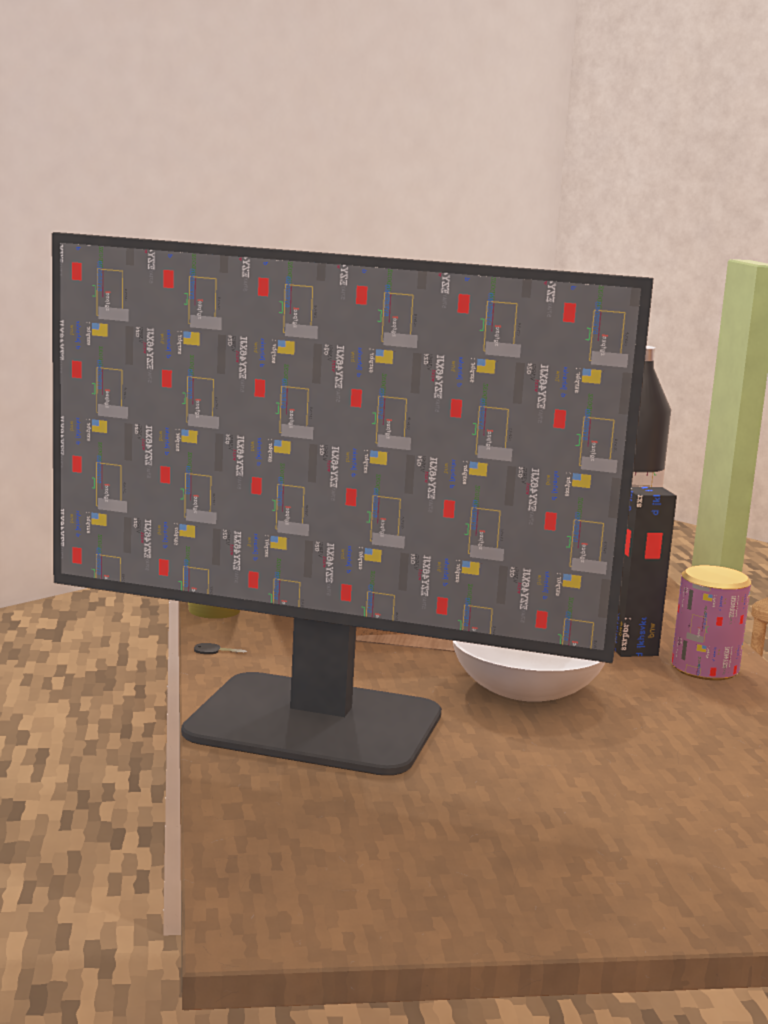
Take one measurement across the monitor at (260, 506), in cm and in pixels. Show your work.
Real size ≈ 54.5 cm
Endpoints: (53, 491), (626, 534)
Size in the image = √((626 − 53)² + (534 − 491)²) = 575 px
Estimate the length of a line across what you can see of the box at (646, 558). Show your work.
Real size ≈ 19.2 cm
Endpoints: (636, 656), (654, 487)
Size in the image = √((654 − 636)² + (656 − 487)²) = 170 px
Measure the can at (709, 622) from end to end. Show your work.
Real size ≈ 12.5 cm
Endpoints: (703, 679), (717, 566)
Size in the image = √((717 − 703)² + (679 − 566)²) = 114 px
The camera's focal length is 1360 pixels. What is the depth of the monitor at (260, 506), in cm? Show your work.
Distance = focal length × real size / size in the image = 1360 × 54.5 / 575 = 128.9 cm
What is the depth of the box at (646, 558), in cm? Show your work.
Distance = focal length × real size / size in the image = 1360 × 19.2 / 170 = 153.6 cm
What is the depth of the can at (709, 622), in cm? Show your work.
Distance = focal length × real size / size in the image = 1360 × 12.5 / 114 = 149.1 cm
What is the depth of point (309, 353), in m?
1.208
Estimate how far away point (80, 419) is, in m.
1.281
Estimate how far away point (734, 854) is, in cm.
109.4
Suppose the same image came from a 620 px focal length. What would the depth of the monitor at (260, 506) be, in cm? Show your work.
Distance = focal length × real size / size in the image = 620 × 54.5 / 575 = 58.8 cm
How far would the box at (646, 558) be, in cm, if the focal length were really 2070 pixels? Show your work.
Distance = focal length × real size / size in the image = 2070 × 19.2 / 170 = 233.8 cm
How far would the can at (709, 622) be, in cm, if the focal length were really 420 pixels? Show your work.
Distance = focal length × real size / size in the image = 420 × 12.5 / 114 = 46.1 cm
